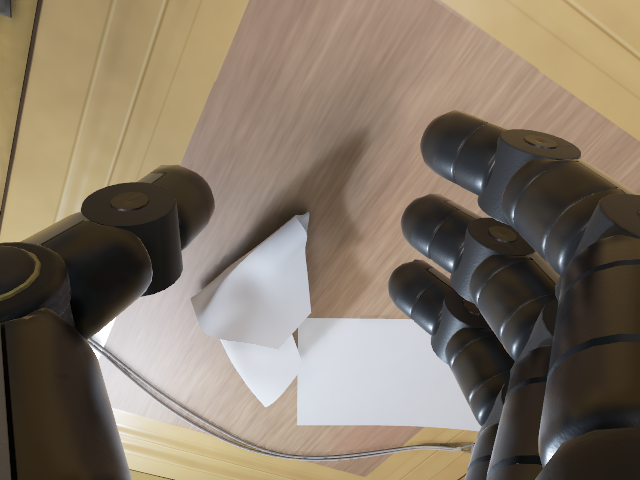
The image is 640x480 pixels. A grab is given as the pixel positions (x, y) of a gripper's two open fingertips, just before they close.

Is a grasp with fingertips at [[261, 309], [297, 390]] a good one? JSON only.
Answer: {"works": false, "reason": "finger_hits_object"}

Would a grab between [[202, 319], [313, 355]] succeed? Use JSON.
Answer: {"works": true}

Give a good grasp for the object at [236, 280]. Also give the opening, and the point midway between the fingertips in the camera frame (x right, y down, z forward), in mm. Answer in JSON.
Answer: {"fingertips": [[213, 263], [320, 332]], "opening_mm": 90, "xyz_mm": [-32, 40, 285]}

